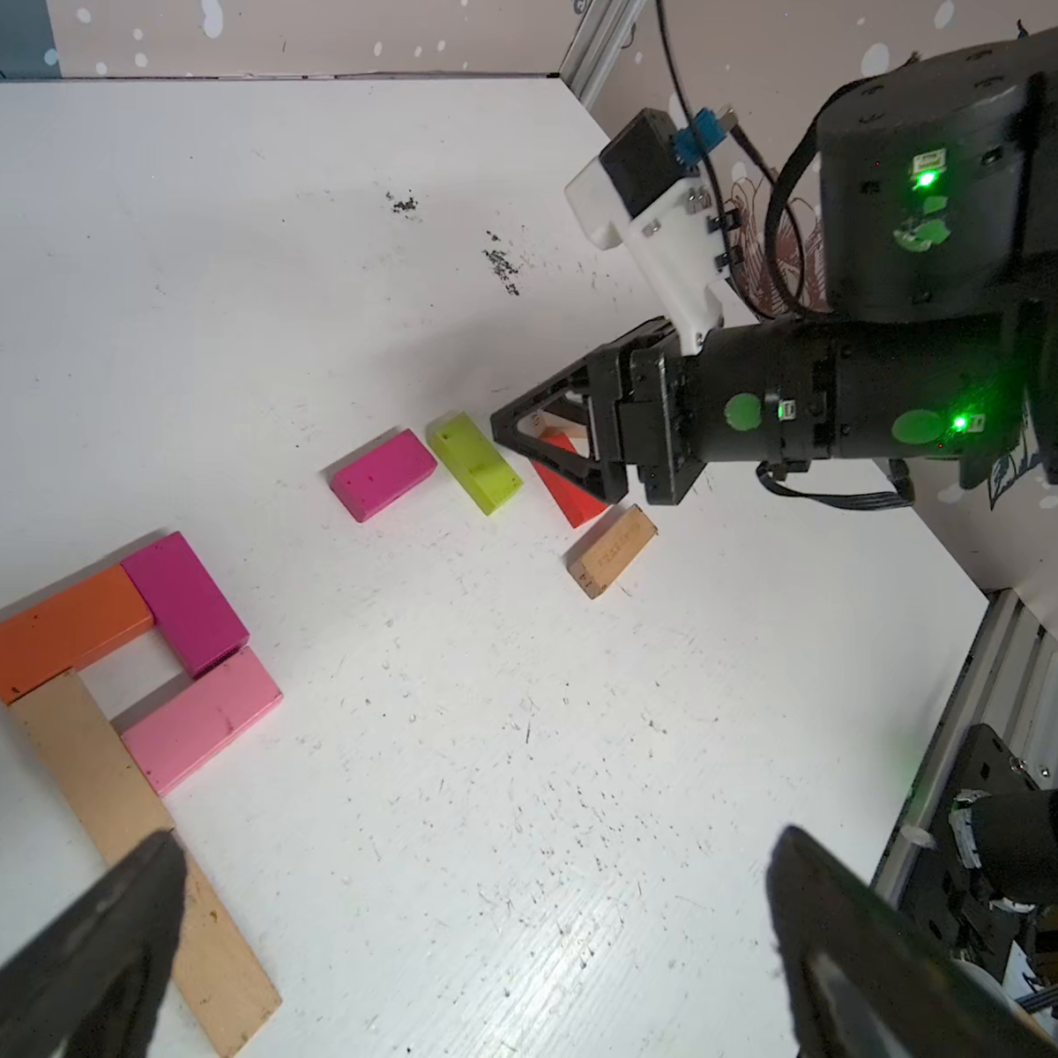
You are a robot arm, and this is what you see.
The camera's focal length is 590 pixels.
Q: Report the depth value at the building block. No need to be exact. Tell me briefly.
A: Roughly 271 millimeters from the viewpoint.
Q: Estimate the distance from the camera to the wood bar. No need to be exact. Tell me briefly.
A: 236 millimeters or so.
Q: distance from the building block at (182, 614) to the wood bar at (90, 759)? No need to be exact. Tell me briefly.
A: Roughly 63 millimeters.
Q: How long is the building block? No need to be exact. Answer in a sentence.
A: That's around 62 millimeters.
